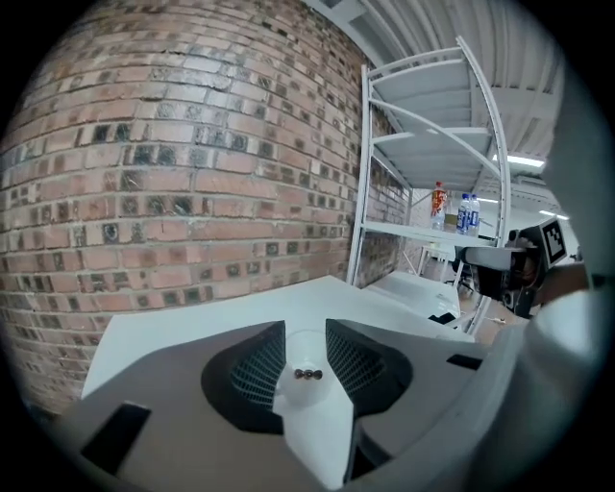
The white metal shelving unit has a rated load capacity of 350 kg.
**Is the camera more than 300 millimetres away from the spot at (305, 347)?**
No

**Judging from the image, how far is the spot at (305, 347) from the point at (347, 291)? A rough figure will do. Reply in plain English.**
It comes to 391 millimetres.

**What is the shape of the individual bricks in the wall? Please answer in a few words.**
Rectangular.

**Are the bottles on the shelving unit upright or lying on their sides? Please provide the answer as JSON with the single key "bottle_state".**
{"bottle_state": "upright"}

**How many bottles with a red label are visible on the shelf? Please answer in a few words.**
One bottle.

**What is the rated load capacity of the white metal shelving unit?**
The rated load capacity of the white metal shelving unit is 350 kg.

